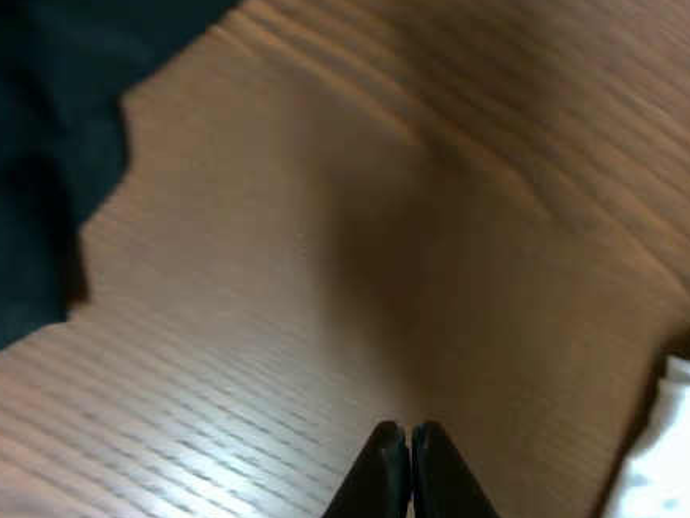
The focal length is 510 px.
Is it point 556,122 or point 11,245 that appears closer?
point 11,245

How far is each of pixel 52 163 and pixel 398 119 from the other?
128 millimetres

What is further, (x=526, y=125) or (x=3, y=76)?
(x=526, y=125)

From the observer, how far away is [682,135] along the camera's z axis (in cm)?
21.6

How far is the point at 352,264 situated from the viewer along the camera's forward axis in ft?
0.679

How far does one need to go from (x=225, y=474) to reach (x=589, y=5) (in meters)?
0.250

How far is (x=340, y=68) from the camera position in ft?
0.693

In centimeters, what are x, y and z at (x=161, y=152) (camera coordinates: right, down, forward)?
(-6.9, -4.1, 20.6)

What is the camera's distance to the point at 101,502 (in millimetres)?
198

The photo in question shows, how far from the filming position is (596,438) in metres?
0.206

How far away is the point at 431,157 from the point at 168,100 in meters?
0.105

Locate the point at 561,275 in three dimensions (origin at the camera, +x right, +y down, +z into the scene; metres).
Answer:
(0.093, 0.007, 0.210)

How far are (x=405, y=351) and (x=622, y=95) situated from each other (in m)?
0.149

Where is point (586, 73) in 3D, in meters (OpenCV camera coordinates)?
(0.107, -0.082, 0.215)

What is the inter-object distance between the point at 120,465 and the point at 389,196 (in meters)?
0.143

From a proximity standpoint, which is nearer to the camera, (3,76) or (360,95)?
(3,76)

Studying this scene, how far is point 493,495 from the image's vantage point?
203 millimetres

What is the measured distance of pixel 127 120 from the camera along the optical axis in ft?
0.677

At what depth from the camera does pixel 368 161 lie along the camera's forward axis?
0.209 metres

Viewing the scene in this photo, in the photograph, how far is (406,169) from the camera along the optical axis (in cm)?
21.0

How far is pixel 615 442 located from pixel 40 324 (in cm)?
22.6
